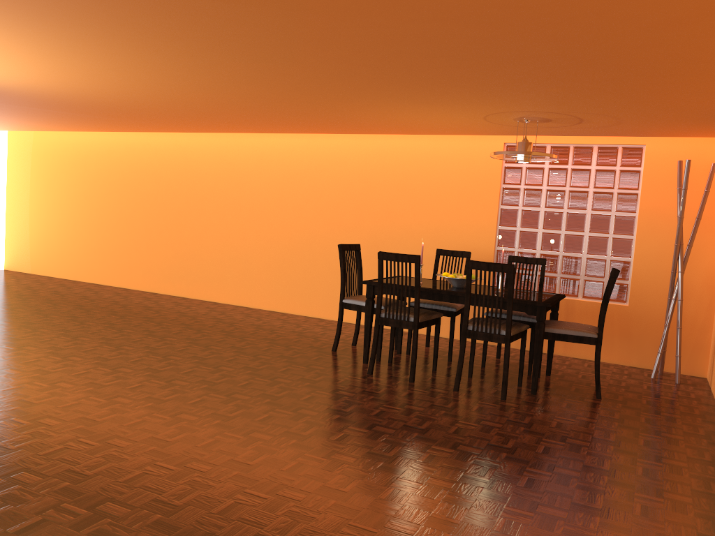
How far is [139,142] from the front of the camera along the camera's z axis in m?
6.93

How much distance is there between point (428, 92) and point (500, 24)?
123 cm

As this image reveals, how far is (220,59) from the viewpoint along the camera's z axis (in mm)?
2993

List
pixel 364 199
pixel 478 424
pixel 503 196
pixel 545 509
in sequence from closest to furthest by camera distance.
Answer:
pixel 545 509 < pixel 478 424 < pixel 503 196 < pixel 364 199

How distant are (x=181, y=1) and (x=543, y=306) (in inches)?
102

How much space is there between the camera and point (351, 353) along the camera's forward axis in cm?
458

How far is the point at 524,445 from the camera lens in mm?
2893

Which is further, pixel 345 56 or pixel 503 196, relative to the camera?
pixel 503 196

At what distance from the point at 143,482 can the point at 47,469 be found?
0.38m

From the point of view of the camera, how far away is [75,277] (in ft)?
24.5

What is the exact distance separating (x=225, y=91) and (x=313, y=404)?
1973mm

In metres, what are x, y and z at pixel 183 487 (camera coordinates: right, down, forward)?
(-0.62, 0.78, 2.21)

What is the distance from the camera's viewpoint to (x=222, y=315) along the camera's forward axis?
577 centimetres

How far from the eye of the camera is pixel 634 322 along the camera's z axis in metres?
4.82

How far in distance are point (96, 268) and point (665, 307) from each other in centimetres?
601

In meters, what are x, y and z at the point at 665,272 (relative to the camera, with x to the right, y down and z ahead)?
(2.35, 0.03, 4.71)

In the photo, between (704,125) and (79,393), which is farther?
(704,125)

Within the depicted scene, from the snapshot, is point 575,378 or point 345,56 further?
point 575,378

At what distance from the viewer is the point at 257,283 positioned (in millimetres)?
6330

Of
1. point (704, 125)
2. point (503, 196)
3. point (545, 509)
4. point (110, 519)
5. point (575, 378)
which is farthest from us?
point (503, 196)

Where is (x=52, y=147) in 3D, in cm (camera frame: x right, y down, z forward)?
(-372, -147, 754)

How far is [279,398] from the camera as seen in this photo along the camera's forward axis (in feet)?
11.0

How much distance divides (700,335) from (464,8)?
3666 mm
